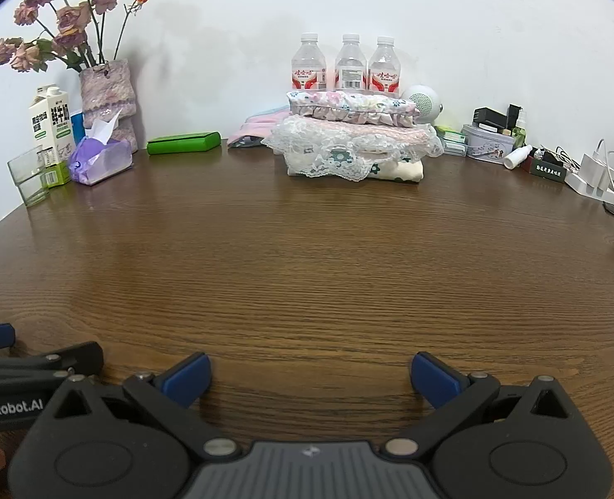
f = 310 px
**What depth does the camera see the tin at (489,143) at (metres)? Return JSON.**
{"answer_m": 0.519}

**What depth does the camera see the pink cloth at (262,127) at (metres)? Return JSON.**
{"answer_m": 0.547}

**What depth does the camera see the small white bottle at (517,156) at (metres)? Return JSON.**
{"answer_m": 0.494}

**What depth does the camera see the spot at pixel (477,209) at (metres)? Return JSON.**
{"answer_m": 0.322}

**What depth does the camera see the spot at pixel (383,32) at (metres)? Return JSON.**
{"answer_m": 0.495}

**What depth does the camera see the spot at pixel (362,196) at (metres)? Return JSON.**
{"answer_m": 0.336}

